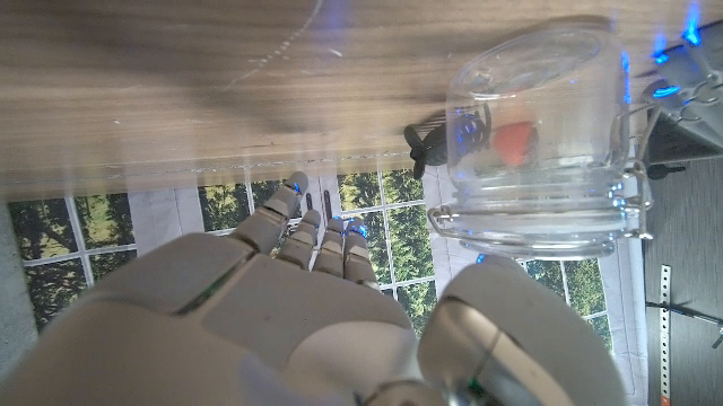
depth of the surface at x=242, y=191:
61.8 cm
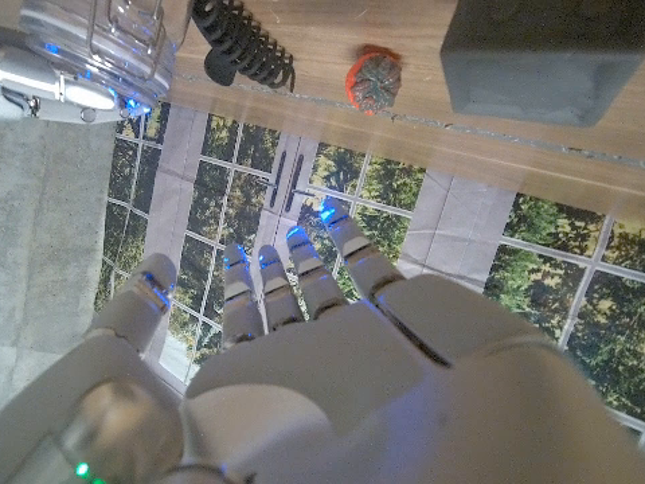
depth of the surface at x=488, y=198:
58.3 cm
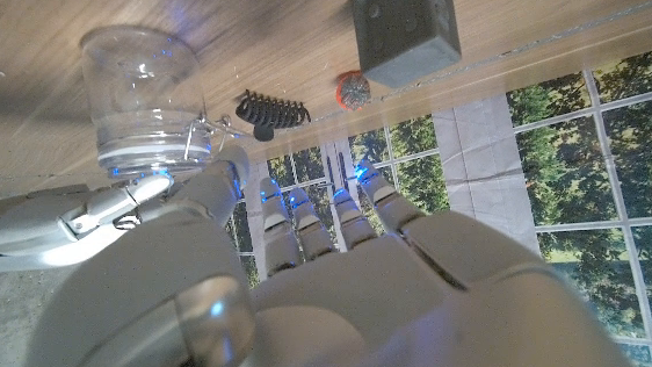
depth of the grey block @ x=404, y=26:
16.7 cm
